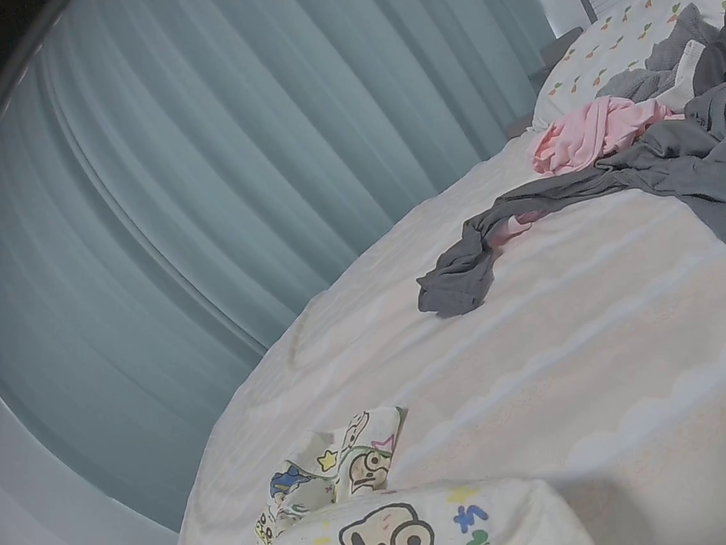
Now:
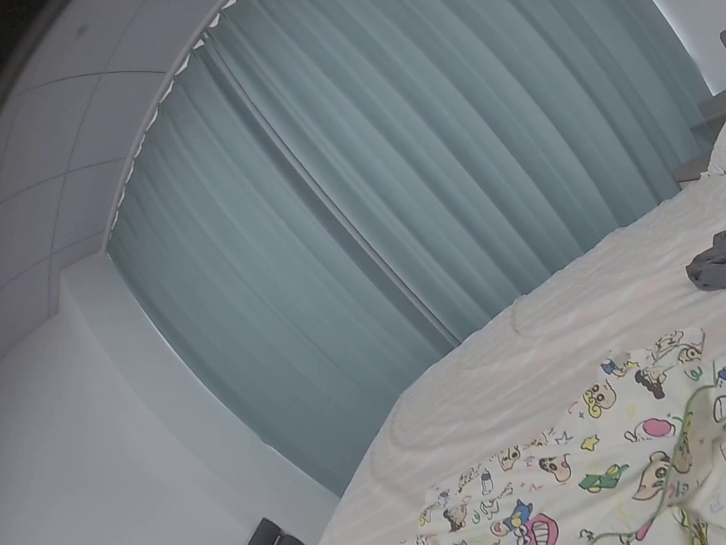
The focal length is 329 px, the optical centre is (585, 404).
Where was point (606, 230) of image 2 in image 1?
[417, 200]
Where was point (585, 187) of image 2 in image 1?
[397, 151]
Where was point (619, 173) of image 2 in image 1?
[439, 131]
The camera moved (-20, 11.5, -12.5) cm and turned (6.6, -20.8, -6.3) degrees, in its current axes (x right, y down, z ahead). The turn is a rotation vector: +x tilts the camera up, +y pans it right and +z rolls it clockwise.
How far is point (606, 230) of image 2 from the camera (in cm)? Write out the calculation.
Match in image 1: (417, 200)
Lens distortion: too large to triangulate
Estimated depth ≈ 140.5 cm
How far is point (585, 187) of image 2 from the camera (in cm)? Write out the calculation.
Match in image 1: (397, 151)
Lens distortion: too large to triangulate
Estimated depth ≈ 129.5 cm
